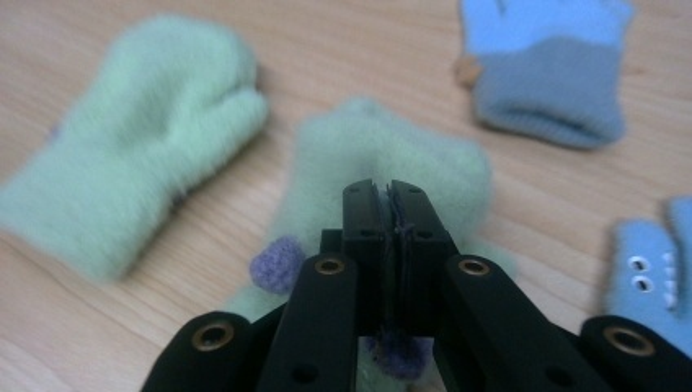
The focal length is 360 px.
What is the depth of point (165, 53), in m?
0.145
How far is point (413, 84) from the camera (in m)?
0.172
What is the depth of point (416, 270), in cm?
7.5
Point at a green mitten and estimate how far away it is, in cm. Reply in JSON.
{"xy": [168, 111], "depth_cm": 13.5}
